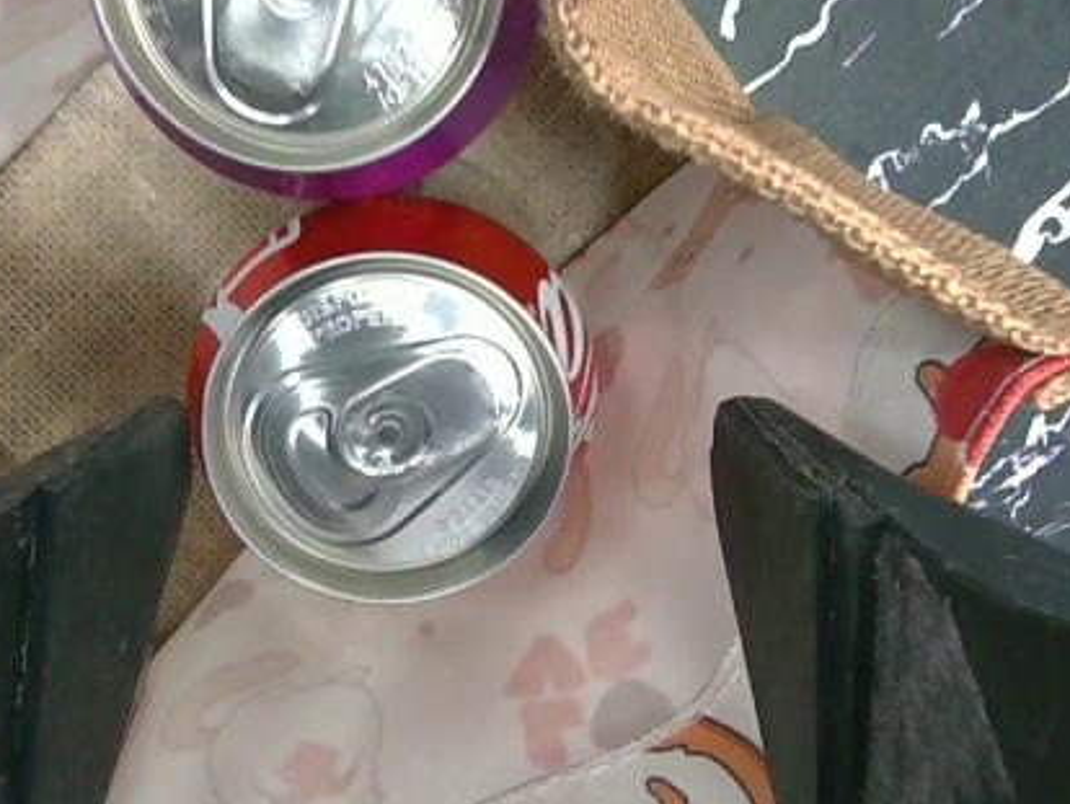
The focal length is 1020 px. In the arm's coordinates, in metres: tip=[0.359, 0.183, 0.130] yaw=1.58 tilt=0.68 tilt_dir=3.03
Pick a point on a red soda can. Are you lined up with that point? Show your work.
Red soda can: pixel (391, 425)
Spot straight below the gripper: (453, 413)
Gap right in the picture ≈ -0.009 m
Gap up in the picture ≈ -0.001 m
Picture right, in the arm's axes = (cos(yaw), sin(yaw)) = (cos(1.58), sin(1.58)) = (-0.009, 1.000)
Picture up, in the arm's axes = (-sin(yaw), cos(yaw)) = (-1.000, -0.009)
Move = gap right · picture right + gap up · picture up = -0.009 · (-0.009, 1.000) + (-0.001) · (-1.000, -0.009) = (0.001, -0.009) m
Target = tip + move = (0.359, 0.183) + (0.001, -0.009) = (0.360, 0.174) m
Length of the move = √(0.001² + (-0.009)²) = 0.009 m
Lined up (within 0.02 m)? 0.009 < 0.02, so yes
